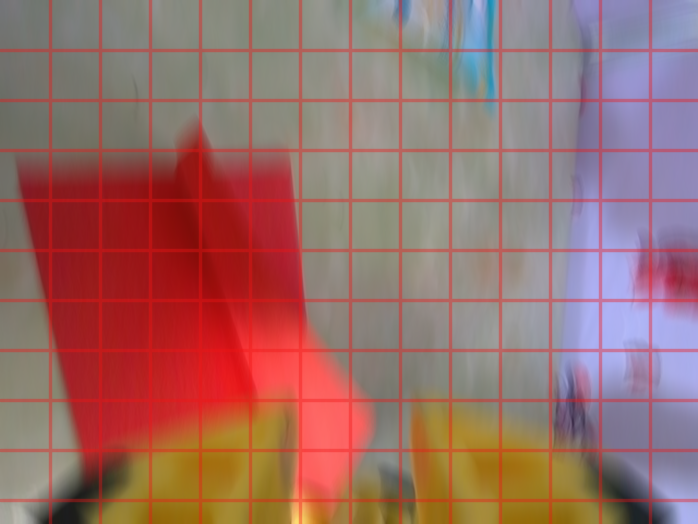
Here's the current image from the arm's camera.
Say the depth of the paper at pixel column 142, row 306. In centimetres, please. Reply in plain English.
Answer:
Depth: 13.9 cm.
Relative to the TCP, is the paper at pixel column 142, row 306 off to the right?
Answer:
no
